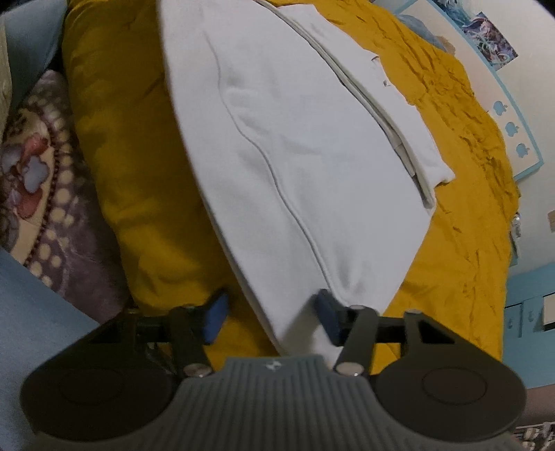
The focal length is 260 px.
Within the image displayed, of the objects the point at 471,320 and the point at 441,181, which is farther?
the point at 441,181

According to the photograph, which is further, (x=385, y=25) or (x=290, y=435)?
(x=385, y=25)

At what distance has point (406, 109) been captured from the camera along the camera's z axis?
49.1 centimetres

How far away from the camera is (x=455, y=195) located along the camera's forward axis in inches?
19.01

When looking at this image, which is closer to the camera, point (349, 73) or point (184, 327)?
point (184, 327)

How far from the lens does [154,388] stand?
0.155ft

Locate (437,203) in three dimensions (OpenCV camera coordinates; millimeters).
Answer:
(295, -56, 403)

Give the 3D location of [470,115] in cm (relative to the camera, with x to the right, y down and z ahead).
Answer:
(107.6, -65.5, 101.4)

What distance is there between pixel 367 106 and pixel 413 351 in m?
0.376

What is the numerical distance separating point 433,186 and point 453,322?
0.237 m

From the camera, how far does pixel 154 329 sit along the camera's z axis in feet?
0.264

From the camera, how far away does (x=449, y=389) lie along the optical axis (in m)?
0.043

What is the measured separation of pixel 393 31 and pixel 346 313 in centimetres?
145.2

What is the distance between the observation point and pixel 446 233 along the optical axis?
37.7 centimetres

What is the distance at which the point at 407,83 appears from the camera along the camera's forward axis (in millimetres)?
662

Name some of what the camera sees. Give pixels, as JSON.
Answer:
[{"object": "patterned purple blanket", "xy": [37, 180]}, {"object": "bedcover", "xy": [131, 166]}]

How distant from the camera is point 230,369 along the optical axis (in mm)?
57

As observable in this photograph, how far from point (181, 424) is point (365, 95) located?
0.438 meters
